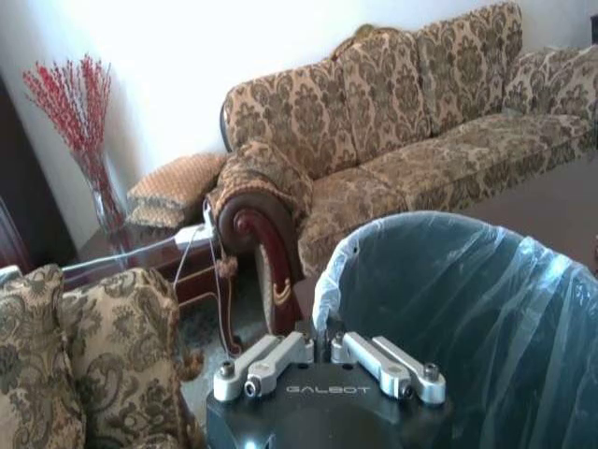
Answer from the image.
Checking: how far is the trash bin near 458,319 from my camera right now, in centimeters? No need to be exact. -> 32
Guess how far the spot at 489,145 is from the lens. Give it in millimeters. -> 1626
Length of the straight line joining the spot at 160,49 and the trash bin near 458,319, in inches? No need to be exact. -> 82
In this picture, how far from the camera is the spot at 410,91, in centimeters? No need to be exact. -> 196
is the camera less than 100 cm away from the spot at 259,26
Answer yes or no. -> No.
